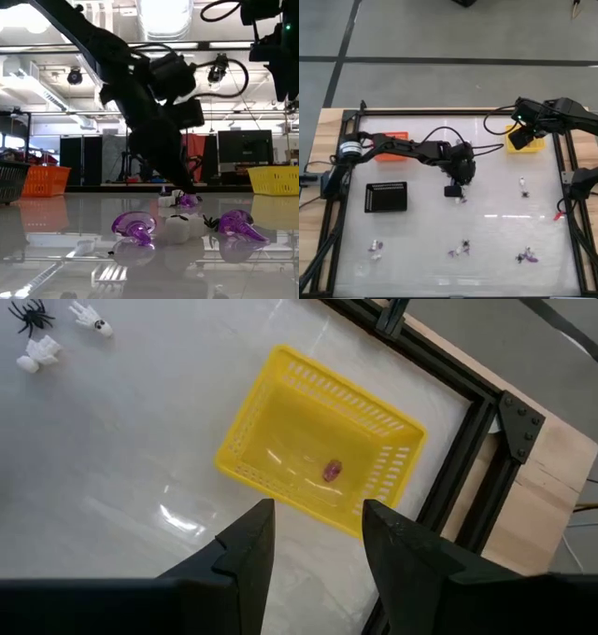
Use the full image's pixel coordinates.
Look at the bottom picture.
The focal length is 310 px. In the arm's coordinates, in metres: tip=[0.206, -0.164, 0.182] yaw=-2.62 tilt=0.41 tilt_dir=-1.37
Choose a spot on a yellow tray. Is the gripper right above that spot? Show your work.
Yellow tray: pixel (318, 462)
Going straight down, the gripper lands at: (287, 493)
Gap right in the picture ≈ 0.036 m
Gap up in the picture ≈ 0.027 m
Picture right, in the arm's axes = (cos(yaw), sin(yaw)) = (cos(-2.62), sin(-2.62)) = (-0.867, -0.498)
Picture up, in the arm's axes = (-sin(yaw), cos(yaw)) = (0.498, -0.867)
Move = gap right × picture right + gap up × picture up = 0.036 × (-0.867, -0.498) + 0.027 × (0.498, -0.867) = (-0.018, -0.041) m
Target = tip + move = (0.206, -0.164) + (-0.018, -0.041) = (0.188, -0.205) m
Length of the move = √((-0.018)² + (-0.041)²) = 0.045 m
Lined up (within 0.02 m)? 0.045 ≥ 0.02, so no
